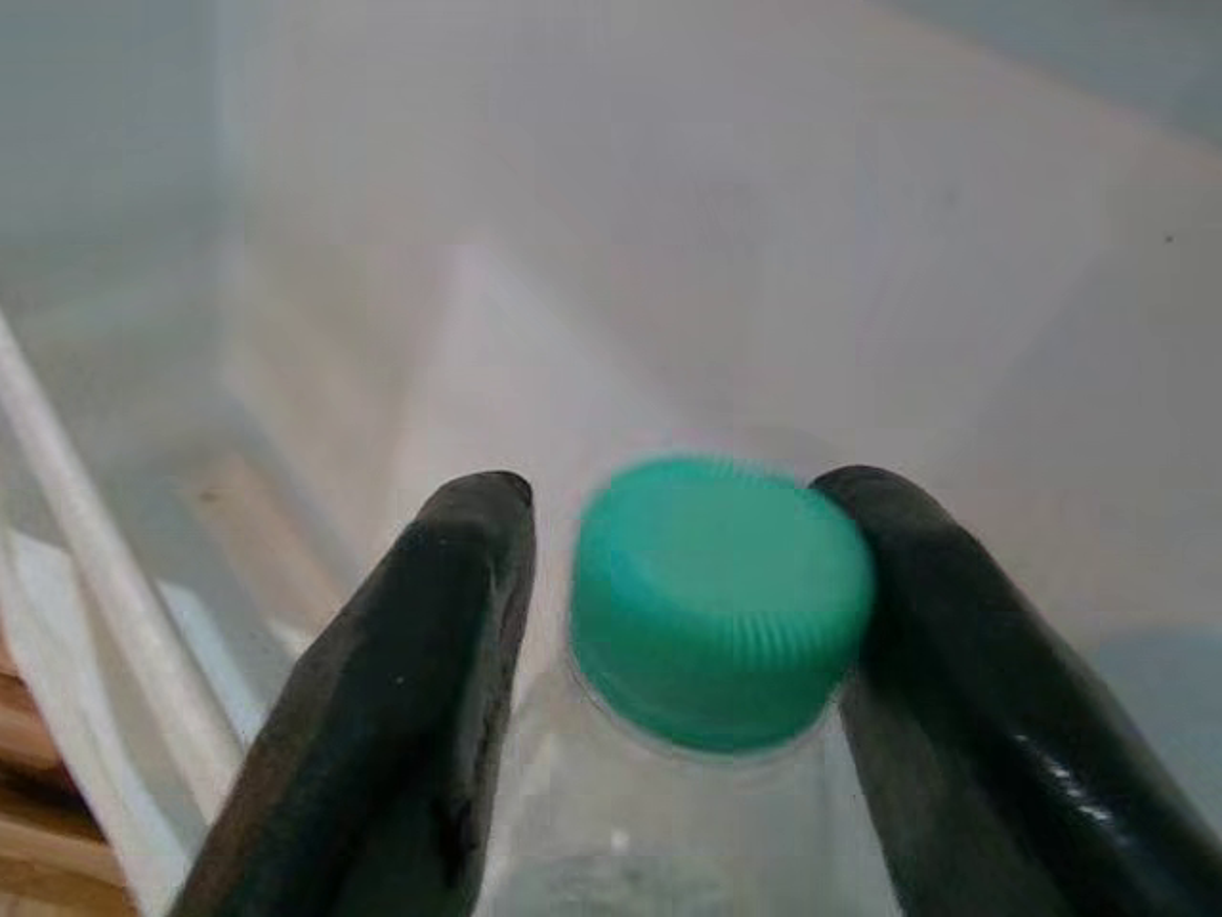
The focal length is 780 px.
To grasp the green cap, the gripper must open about 0.030 m.
